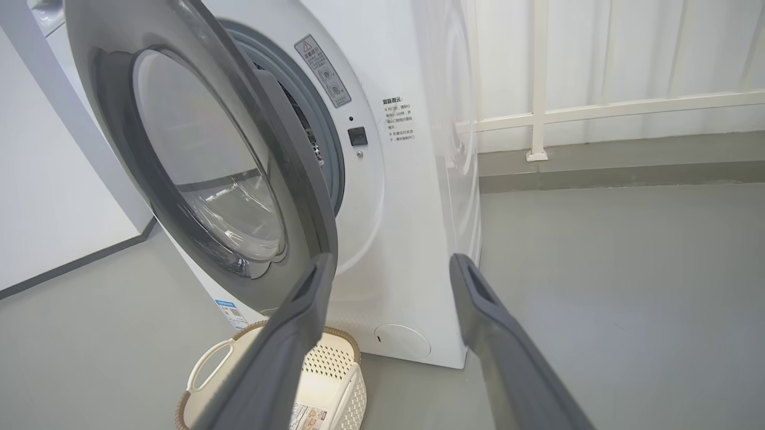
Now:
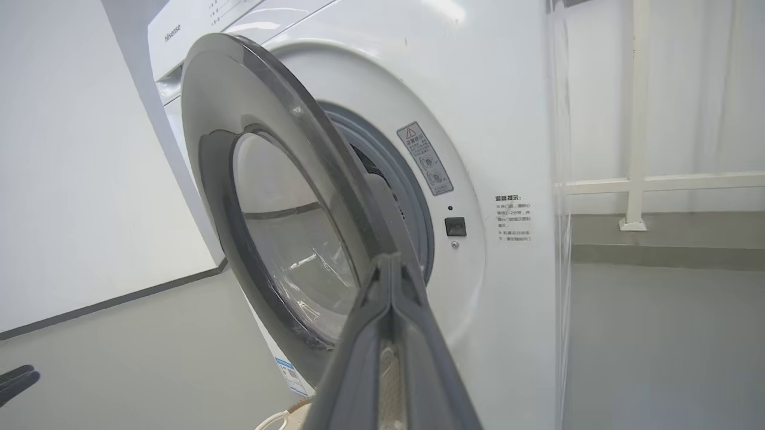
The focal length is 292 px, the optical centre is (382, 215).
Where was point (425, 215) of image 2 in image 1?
[331, 129]
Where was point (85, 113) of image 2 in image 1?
out of view
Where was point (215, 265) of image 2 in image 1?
[138, 232]
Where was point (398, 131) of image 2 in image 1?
[295, 45]
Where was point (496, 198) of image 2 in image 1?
[383, 102]
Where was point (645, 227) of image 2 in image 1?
[547, 156]
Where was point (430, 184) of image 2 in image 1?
[331, 97]
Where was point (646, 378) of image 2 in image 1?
[539, 273]
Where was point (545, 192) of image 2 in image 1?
[420, 91]
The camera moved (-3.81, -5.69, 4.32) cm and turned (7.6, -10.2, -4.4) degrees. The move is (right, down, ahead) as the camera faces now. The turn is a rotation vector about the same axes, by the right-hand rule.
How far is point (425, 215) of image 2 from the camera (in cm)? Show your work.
Match in image 1: (331, 129)
Lens distortion: small
Without the rotation = (331, 129) rotated by (-7.6, 10.2, 4.4) degrees = (389, 169)
Parallax in y = 169 − 215 = -46 px
Pixels from centre = 169 − 215 = -46 px
Depth = (focal length × move down − pixels from centre × move ahead) ÷ parallax = (292 × (-5.69) − (-46) × 4.32) ÷ (-46) = (-1661.48 − (-198.72)) ÷ (-46) = -1462.76 ÷ (-46) = 31.8 cm
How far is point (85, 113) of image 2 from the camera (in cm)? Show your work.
Match in image 1: out of view, so can't triangulate
Estimated depth ≈ 110.1 cm
